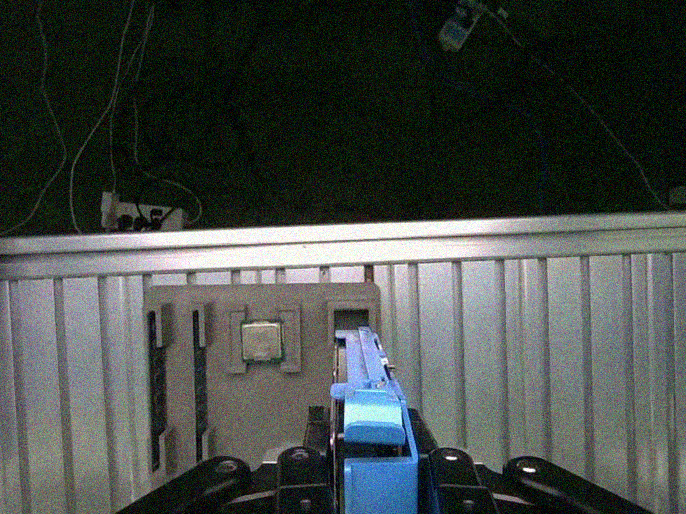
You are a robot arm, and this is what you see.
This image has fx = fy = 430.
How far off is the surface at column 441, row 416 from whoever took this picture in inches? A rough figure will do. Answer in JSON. {"estimate_in": 15}
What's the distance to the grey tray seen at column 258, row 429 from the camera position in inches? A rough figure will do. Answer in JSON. {"estimate_in": 15}
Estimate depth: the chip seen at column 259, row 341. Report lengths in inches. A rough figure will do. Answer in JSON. {"estimate_in": 14}
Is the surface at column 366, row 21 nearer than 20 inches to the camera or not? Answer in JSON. {"estimate": false}
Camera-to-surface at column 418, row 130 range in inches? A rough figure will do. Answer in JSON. {"estimate_in": 48}
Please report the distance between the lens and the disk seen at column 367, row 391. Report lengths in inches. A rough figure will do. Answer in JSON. {"estimate_in": 6}
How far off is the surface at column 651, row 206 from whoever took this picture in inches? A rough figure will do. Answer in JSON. {"estimate_in": 49}
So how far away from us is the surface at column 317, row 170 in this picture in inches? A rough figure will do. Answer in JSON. {"estimate_in": 48}
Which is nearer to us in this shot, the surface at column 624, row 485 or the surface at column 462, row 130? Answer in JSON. {"estimate": "surface at column 624, row 485"}
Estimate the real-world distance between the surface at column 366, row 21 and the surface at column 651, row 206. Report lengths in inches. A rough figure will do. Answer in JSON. {"estimate_in": 39}
